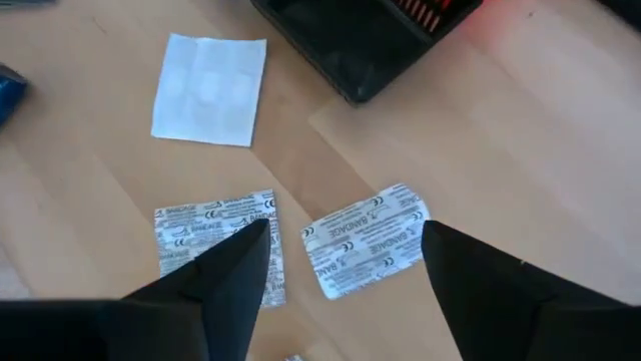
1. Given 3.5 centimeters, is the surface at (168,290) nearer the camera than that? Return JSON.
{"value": false}
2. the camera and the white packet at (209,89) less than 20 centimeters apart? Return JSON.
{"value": false}
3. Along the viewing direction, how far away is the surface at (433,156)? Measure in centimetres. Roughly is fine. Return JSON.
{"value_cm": 24}
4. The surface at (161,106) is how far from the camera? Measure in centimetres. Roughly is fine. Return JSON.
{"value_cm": 26}
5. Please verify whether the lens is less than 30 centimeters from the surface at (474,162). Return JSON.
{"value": true}
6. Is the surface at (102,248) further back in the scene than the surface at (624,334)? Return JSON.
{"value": true}
